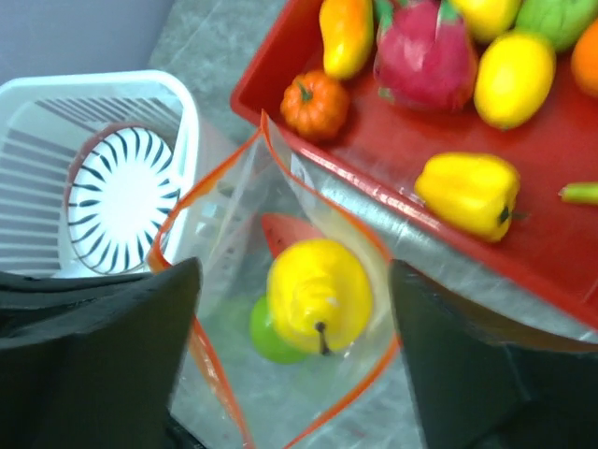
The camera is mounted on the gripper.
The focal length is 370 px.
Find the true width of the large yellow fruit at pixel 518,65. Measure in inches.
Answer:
2.5 inches.
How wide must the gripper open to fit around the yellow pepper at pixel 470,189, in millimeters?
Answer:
86 millimeters.
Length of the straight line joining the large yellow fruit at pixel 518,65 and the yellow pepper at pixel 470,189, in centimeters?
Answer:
12.2 centimeters.
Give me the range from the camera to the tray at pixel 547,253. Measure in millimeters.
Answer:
348 millimeters.
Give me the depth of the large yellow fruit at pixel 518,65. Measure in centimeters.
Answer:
32.7 centimeters.
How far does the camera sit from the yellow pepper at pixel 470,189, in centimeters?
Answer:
32.1 centimeters.
